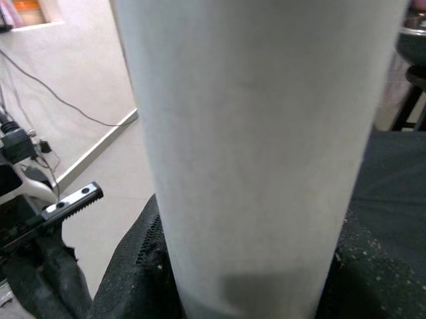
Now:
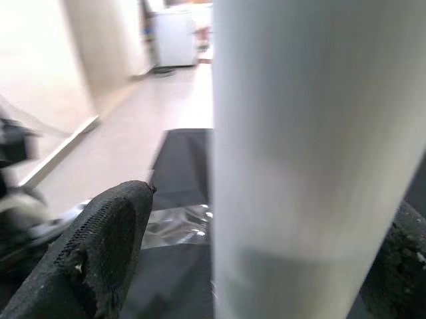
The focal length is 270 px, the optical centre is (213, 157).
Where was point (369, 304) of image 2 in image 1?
on the gripper
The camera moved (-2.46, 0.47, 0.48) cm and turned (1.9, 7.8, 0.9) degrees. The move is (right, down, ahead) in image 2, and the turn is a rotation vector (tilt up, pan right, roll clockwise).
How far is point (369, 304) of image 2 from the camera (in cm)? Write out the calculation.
Match in image 1: it moves with the camera, so can't triangulate
Depth by eye ≈ 7.1 cm
